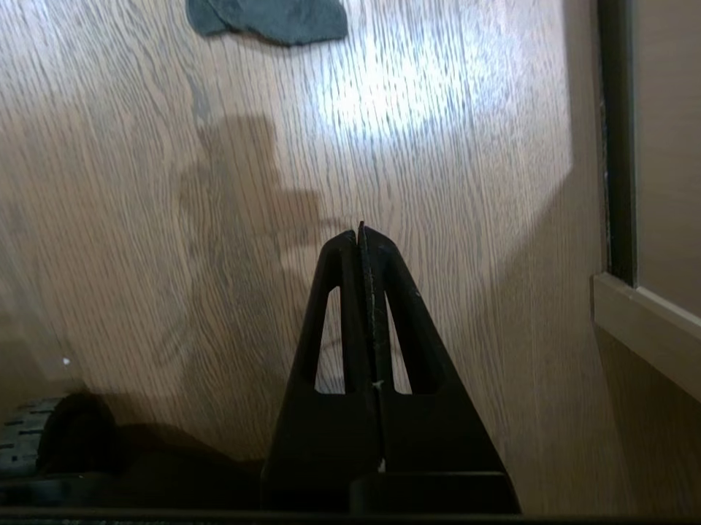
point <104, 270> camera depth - 19.7 in
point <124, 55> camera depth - 17.4 in
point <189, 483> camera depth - 19.5 in
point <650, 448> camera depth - 24.7 in
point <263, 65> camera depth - 17.9 in
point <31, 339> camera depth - 20.4 in
